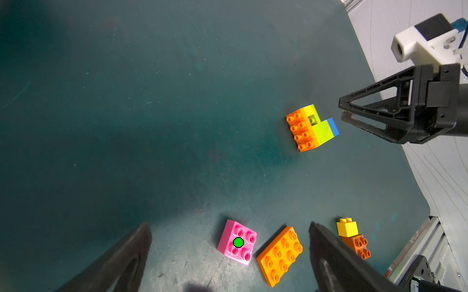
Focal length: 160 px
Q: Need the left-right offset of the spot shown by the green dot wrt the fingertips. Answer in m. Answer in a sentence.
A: The left/right displacement of the spot shown by the green dot relative to the tool tip is 0.007 m to the right.
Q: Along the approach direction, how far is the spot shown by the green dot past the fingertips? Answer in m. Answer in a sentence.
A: The approach-axis offset between the TCP and the spot shown by the green dot is 0.045 m.
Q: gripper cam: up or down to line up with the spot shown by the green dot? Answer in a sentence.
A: In the wrist camera image, pointing straight at the spot shown by the green dot requires the gripper to move down.
